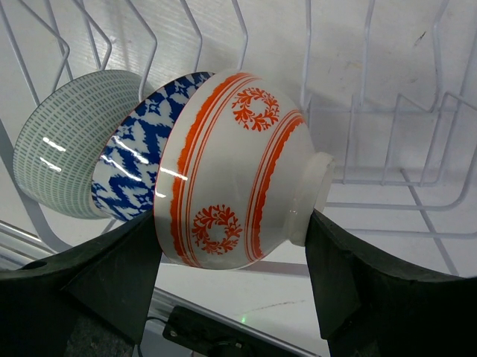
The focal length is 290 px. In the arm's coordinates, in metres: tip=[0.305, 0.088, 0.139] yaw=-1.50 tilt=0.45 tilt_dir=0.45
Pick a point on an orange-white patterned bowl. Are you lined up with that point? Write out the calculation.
Orange-white patterned bowl: pixel (244, 178)
Going straight down, the gripper lands at: (234, 213)
Gap right in the image: about 0.009 m
Gap up in the image: about 0.030 m
Image right, in the arm's axes = (cos(yaw), sin(yaw)) = (cos(-1.50), sin(-1.50)) = (0.071, -0.997)
Image up, in the arm's axes = (-sin(yaw), cos(yaw)) = (0.997, 0.071)
Move = gap right * image right + gap up * image up = 0.009 * (0.071, -0.997) + 0.030 * (0.997, 0.071) = (0.031, -0.007) m
New position = tip + move = (0.305, 0.088) + (0.031, -0.007) = (0.336, 0.081) m
Length of the move = sqrt(0.031^2 + (-0.007)^2) = 0.032 m
Lined up (within 0.02 m)? 0.032 >= 0.02, so no
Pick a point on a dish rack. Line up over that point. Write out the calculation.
Dish rack: pixel (406, 189)
Going straight down, the gripper lands at: (234, 213)
Gap right in the image: about 0.128 m
Gap up in the image: about -0.043 m, ignoring height (the point only appears above the landing spot because of the viewpoint)
Image right, in the arm's axes = (cos(yaw), sin(yaw)) = (cos(-1.50), sin(-1.50)) = (0.071, -0.997)
Image up, in the arm's axes = (-sin(yaw), cos(yaw)) = (0.997, 0.071)
Move = gap right * image right + gap up * image up = 0.128 * (0.071, -0.997) + (-0.043) * (0.997, 0.071) = (-0.034, -0.131) m
New position = tip + move = (0.305, 0.088) + (-0.034, -0.131) = (0.271, -0.043) m
Length of the move = sqrt((-0.034)^2 + (-0.131)^2) = 0.135 m
Lined up before the move (within 0.02 m)? 0.135 >= 0.02, so no
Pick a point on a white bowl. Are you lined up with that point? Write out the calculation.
White bowl: pixel (62, 139)
Going straight down, the gripper lands at: (234, 213)
Gap right in the image: about -0.096 m
Gap up in the image: about 0.032 m
Image right, in the arm's axes = (cos(yaw), sin(yaw)) = (cos(-1.50), sin(-1.50)) = (0.071, -0.997)
Image up, in the arm's axes = (-sin(yaw), cos(yaw)) = (0.997, 0.071)
Move = gap right * image right + gap up * image up = -0.096 * (0.071, -0.997) + 0.032 * (0.997, 0.071) = (0.025, 0.098) m
New position = tip + move = (0.305, 0.088) + (0.025, 0.098) = (0.330, 0.186) m
Length of the move = sqrt(0.025^2 + 0.098^2) = 0.101 m
Lined up (within 0.02 m)? 0.101 >= 0.02, so no
